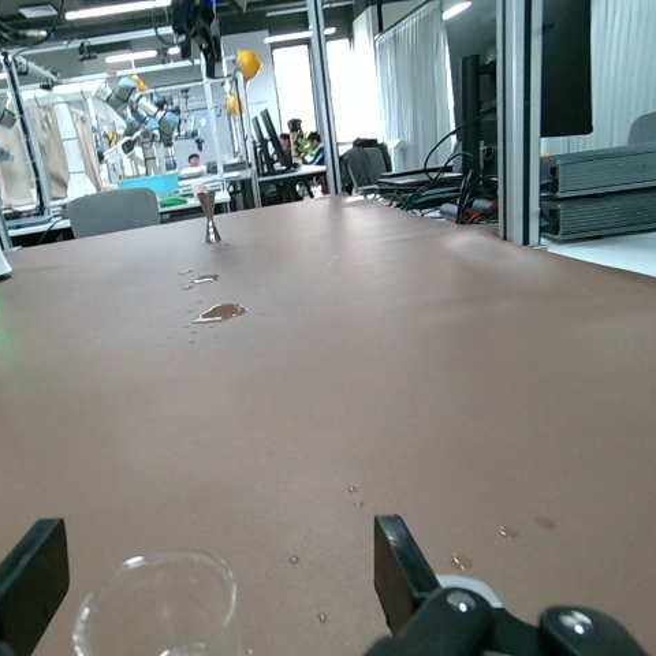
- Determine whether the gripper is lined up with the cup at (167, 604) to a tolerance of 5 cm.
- no
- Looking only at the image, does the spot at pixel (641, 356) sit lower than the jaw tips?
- no
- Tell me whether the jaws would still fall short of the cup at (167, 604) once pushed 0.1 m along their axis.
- no
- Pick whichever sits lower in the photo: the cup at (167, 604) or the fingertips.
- the cup at (167, 604)
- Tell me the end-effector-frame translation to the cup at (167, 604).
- left: 2.9 cm, down: 7.2 cm and forward: 6.5 cm
